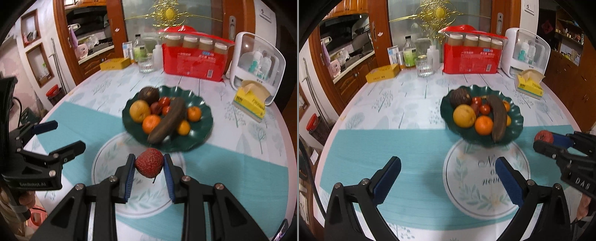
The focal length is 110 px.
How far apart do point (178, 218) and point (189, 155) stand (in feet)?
0.439

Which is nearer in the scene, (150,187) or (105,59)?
(150,187)

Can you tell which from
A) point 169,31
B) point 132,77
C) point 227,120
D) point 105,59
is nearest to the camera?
point 227,120

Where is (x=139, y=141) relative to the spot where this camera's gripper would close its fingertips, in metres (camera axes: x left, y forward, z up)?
(0.020, 0.104, 0.007)

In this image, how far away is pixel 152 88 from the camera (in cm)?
29.2

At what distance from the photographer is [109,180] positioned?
74 millimetres

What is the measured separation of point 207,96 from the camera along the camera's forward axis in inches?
14.15

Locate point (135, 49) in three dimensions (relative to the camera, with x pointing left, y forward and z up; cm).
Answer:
(7.8, 52.9, 44.7)

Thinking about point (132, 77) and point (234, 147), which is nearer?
point (234, 147)

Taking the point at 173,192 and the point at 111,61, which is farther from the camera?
the point at 111,61

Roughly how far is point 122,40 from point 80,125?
2.136 ft

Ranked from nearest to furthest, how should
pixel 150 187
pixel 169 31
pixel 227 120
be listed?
pixel 150 187
pixel 227 120
pixel 169 31

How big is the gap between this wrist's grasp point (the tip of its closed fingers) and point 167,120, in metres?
0.114

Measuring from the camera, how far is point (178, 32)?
31.9 centimetres

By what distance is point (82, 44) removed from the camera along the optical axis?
1012 millimetres

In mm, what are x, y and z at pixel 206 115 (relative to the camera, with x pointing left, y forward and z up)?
(-154, 277, 34)

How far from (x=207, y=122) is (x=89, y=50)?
169.5cm

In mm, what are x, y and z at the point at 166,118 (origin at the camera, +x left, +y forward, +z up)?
(-36, 230, 18)

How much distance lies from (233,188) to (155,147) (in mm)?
195

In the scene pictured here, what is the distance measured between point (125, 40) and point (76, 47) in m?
0.878

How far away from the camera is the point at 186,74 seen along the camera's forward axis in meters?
0.453

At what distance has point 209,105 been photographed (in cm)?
32.8

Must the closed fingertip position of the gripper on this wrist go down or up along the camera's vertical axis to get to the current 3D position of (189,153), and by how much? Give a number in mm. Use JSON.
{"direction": "down", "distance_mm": 21}

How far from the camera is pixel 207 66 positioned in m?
0.382

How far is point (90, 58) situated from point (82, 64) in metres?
0.166

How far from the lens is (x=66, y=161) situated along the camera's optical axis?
98 millimetres

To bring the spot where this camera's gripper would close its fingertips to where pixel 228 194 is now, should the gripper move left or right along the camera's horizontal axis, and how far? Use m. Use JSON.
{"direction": "right", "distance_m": 0.054}
